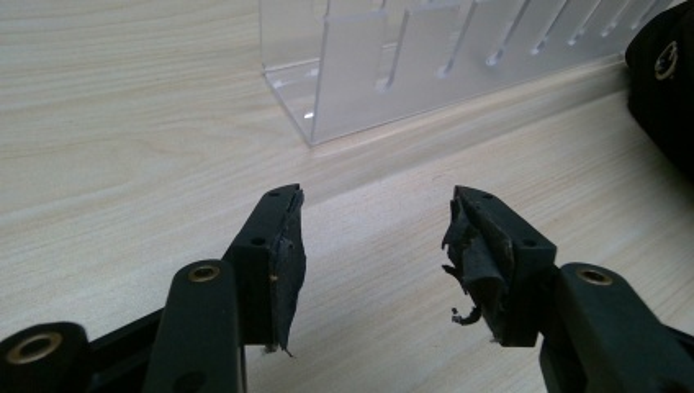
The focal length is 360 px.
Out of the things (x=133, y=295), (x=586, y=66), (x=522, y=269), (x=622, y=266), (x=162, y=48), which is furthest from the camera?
(x=586, y=66)

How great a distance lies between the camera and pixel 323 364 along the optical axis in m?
0.13

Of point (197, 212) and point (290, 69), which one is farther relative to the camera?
point (290, 69)

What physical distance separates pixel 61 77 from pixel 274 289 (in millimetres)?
199

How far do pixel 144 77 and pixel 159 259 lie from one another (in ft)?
0.38

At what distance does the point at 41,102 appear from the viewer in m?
0.18

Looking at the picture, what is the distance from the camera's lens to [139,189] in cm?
15.9

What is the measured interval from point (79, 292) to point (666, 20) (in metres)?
0.37

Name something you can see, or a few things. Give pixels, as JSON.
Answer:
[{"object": "clear rack", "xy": [426, 56]}]

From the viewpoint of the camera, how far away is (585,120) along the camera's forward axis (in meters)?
0.25

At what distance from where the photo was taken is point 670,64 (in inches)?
8.90

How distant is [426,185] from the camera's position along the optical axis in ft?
0.61

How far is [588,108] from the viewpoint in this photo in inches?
10.08

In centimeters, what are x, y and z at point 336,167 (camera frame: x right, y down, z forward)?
(-0.5, -1.5, 18.5)

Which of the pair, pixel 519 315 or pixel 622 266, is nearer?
pixel 519 315

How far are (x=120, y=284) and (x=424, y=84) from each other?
172 millimetres

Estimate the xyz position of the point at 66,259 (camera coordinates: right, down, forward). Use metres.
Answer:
(-0.108, 0.025, 0.136)

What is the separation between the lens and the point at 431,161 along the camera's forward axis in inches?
7.80
